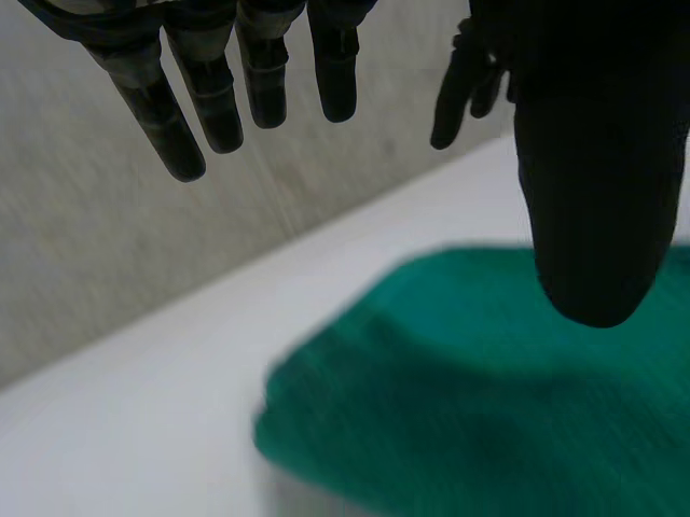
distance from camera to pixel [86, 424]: 0.392 m
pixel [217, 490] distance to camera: 0.253 m
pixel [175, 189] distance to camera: 0.614 m
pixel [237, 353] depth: 0.407 m
